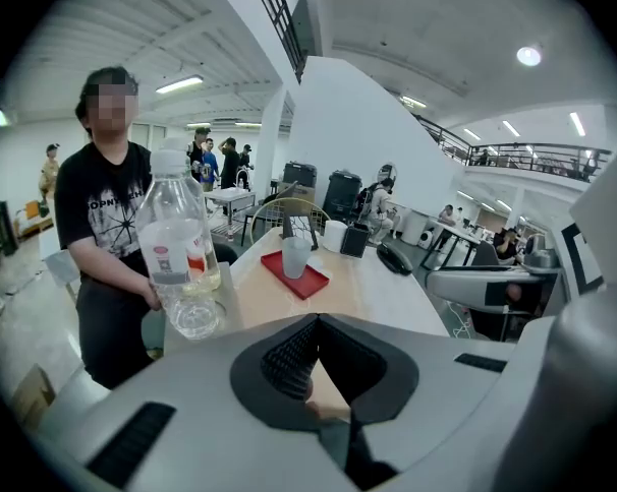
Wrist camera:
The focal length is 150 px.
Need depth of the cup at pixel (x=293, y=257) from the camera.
0.39 m.
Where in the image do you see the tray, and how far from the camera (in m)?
(x=306, y=281), 0.42 m
